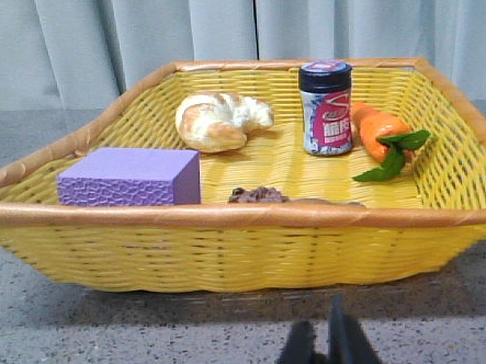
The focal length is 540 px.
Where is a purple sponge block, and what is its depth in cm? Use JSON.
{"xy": [115, 175], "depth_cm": 28.2}
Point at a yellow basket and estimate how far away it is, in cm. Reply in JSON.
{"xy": [420, 218], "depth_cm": 24.5}
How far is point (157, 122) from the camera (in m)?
0.513
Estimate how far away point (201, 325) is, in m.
0.282
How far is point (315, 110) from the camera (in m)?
0.484
